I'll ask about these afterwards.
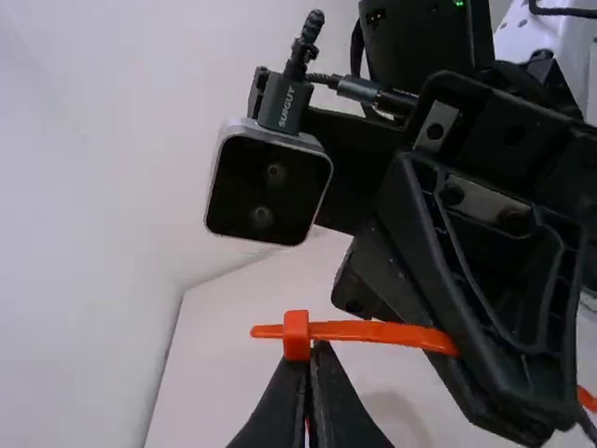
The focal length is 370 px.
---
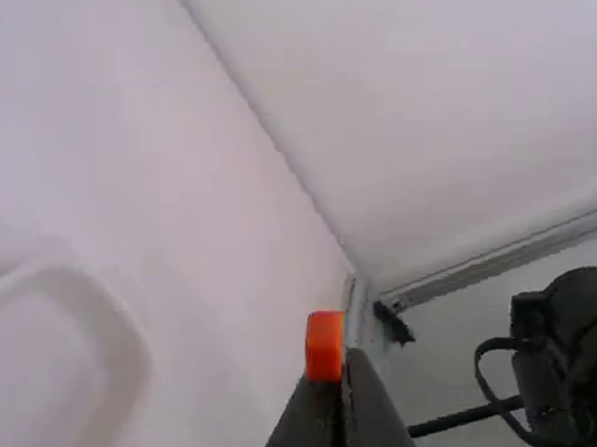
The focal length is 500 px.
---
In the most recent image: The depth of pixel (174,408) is 19.0 in.
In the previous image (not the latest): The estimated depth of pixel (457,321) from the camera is 3.0 in.
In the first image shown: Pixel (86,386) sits 20.6 in from the camera.
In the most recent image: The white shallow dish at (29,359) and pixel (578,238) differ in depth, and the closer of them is the white shallow dish at (29,359).
